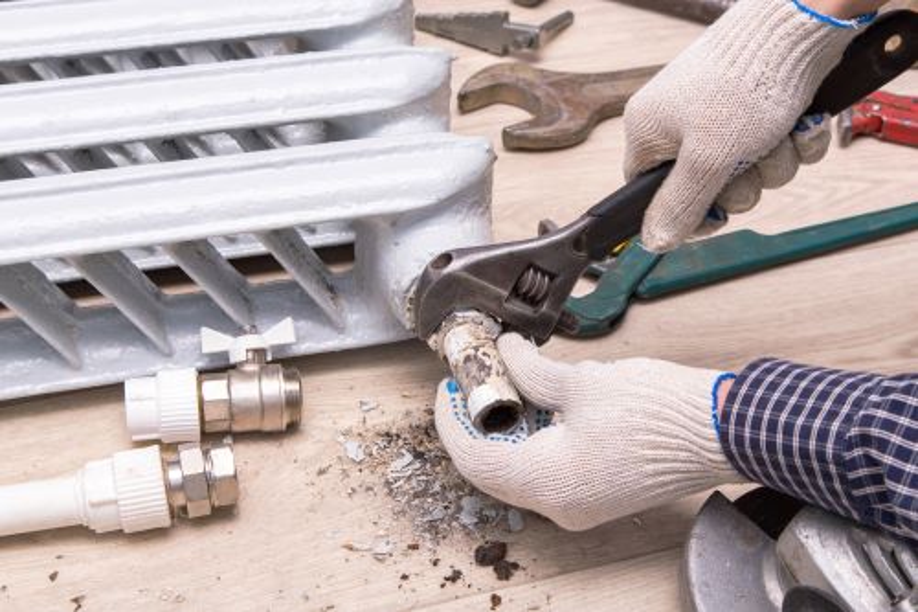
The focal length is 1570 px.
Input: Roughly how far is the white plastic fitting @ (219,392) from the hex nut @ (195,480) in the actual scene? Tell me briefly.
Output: roughly 6.5 cm
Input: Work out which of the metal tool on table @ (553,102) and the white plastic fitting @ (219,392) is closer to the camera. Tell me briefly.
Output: Going with the white plastic fitting.
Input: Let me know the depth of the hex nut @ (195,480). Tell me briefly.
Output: It's about 90.0 cm away.
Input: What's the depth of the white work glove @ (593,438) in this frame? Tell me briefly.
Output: Maybe 85.9 cm.
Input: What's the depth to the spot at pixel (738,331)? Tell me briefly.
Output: Depth: 105.8 cm.
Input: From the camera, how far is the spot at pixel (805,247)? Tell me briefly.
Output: About 110.2 cm from the camera.
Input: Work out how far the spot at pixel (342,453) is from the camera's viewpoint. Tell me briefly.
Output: It's about 96.9 cm away.
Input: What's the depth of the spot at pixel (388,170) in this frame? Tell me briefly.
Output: About 96.3 cm from the camera.
